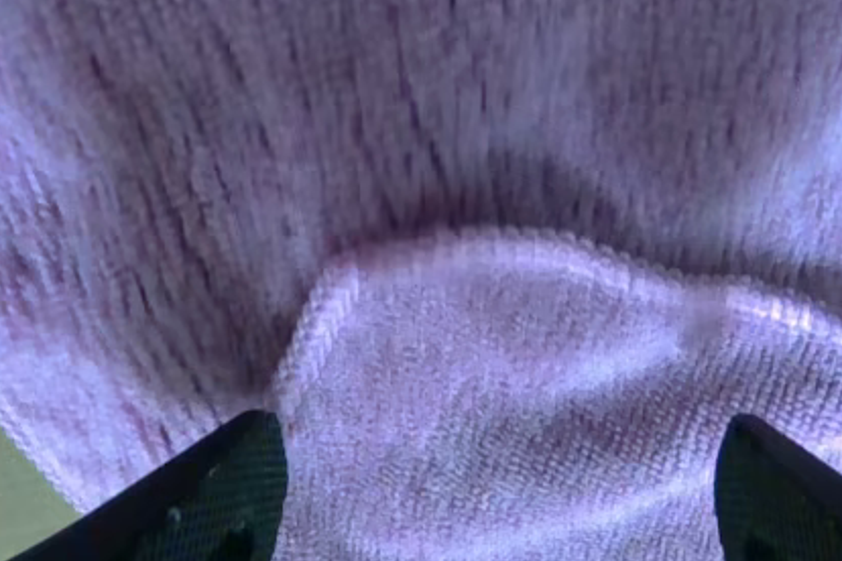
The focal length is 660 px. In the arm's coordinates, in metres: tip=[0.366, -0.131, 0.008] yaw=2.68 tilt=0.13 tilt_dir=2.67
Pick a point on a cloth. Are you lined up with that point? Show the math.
Cloth: at (220, 61)
Spot straight below the gripper: (478, 387)
Offset right in the image ≈ -0.032 m
Offset up in the image ≈ 0.052 m
Image right, in the arm's axes = (cos(yaw), sin(yaw)) = (cos(2.68), sin(2.68)) = (-0.895, 0.445)
Image up, in the arm's axes = (-sin(yaw), cos(yaw)) = (-0.445, -0.895)
Move = offset right × image right + offset up × image up = -0.032 × (-0.895, 0.445) + 0.052 × (-0.445, -0.895) = (0.006, -0.061) m
Target = tip + move = (0.366, -0.131) + (0.006, -0.061) = (0.372, -0.192) m
Length of the move = √(0.006² + (-0.061)²) = 0.061 m
Lined up (within 0.02 m)? 0.061 ≥ 0.02, so no
